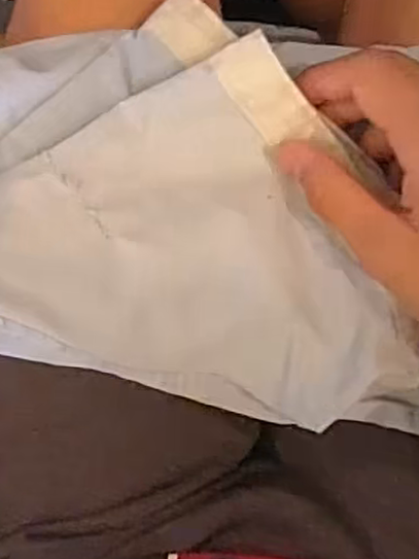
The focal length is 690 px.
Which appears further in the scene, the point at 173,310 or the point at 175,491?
the point at 175,491

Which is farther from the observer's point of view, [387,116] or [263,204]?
[263,204]

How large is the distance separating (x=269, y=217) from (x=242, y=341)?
2.10 inches

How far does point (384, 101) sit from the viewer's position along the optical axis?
267 millimetres

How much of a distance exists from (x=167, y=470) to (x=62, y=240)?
0.417 ft

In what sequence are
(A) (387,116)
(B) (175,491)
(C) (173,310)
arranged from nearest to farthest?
(A) (387,116) < (C) (173,310) < (B) (175,491)

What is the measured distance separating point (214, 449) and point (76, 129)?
166mm

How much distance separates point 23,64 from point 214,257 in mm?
120

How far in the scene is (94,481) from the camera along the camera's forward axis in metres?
0.332

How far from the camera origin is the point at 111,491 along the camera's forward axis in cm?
33.4

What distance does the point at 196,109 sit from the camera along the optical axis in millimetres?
294

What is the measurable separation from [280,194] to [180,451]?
0.131 m

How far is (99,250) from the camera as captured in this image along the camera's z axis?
286 millimetres

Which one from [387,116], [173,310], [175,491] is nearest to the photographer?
[387,116]

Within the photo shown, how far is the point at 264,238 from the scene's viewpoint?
0.299 m

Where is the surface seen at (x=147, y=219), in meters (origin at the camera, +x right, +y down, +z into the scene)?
(-0.026, -0.026, 0.291)

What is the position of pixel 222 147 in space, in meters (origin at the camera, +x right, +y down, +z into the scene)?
(0.005, -0.058, 0.299)

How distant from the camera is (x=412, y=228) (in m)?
0.268

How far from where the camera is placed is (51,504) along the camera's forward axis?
12.89 inches

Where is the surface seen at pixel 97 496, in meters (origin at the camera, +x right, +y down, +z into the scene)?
(-0.054, 0.100, 0.333)

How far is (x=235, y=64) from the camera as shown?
28.4 cm

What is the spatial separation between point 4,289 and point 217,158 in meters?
0.107

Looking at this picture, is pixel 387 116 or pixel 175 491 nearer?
pixel 387 116
